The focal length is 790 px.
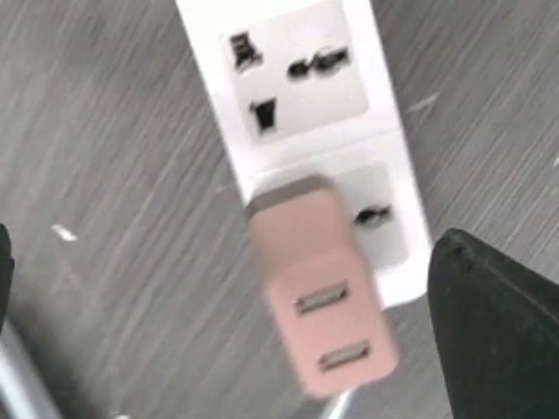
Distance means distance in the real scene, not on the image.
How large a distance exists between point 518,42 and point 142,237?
135 millimetres

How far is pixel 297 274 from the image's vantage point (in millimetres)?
186

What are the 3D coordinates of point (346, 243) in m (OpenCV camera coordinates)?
(0.015, 0.008, 0.187)

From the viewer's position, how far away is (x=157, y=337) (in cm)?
28.0

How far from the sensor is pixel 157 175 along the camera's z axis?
0.829 feet

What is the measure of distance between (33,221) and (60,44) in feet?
0.200

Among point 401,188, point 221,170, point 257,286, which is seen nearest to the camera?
point 401,188

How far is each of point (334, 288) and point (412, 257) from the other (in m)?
0.054

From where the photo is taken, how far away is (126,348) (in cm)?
28.1

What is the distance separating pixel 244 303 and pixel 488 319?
166 millimetres

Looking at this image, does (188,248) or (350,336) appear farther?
(188,248)

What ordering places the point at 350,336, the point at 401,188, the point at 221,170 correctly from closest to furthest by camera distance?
the point at 350,336
the point at 401,188
the point at 221,170

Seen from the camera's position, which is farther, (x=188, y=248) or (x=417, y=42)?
(x=188, y=248)

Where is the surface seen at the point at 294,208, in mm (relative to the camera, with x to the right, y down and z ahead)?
(3, 0, 207)

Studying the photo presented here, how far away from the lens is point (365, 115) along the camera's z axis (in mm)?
218

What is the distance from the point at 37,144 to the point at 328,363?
0.115m

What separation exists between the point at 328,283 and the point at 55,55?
0.111 metres

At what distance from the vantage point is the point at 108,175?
0.824 ft

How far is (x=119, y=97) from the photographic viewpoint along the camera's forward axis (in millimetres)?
240

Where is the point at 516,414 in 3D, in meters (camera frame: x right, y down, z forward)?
(0.031, 0.027, 0.108)

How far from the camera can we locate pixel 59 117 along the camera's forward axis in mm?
241

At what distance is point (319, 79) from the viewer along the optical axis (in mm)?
213

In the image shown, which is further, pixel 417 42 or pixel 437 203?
pixel 437 203
